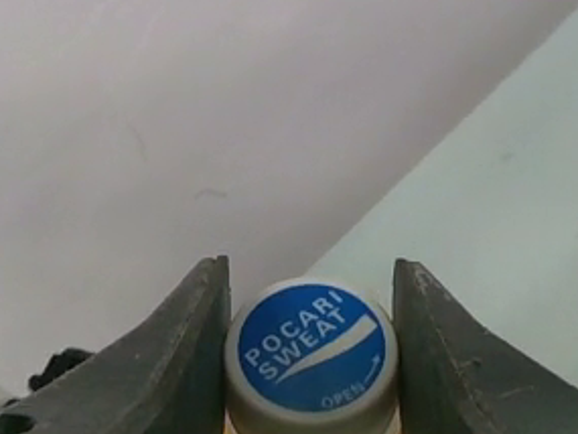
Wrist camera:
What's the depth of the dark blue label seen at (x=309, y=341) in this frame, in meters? 0.13 meters
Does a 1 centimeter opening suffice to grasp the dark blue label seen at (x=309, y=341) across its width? No
